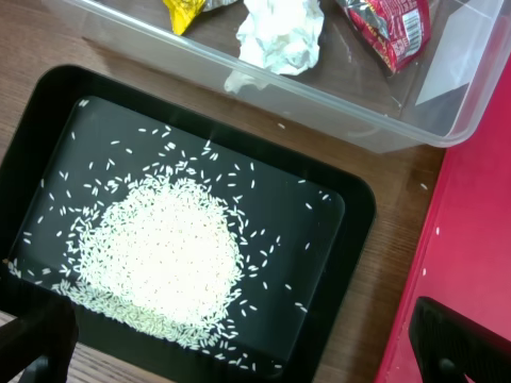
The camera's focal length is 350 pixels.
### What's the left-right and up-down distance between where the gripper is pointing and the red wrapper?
Right 10.7cm, up 7.4cm.

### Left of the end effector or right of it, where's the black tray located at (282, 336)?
Right.

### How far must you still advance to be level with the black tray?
13.2cm.

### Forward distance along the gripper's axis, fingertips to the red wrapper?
21.2cm.

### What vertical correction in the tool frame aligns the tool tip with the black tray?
Down 15.9cm.

